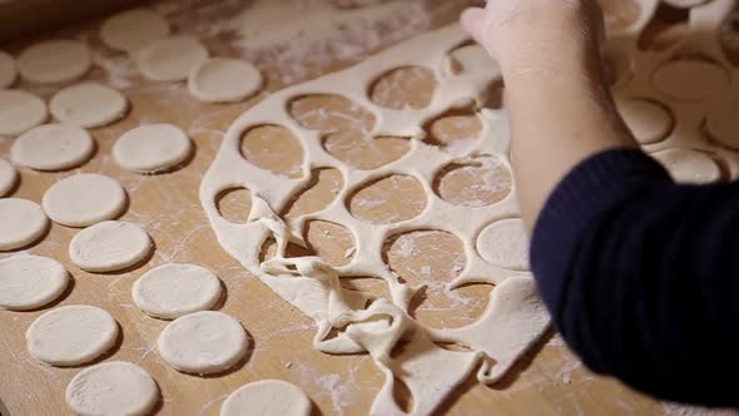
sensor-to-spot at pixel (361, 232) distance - 121.3cm.
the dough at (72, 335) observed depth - 113.4cm.
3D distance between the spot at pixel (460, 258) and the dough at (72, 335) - 31.2cm.
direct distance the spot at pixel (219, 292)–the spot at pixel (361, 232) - 13.0cm.
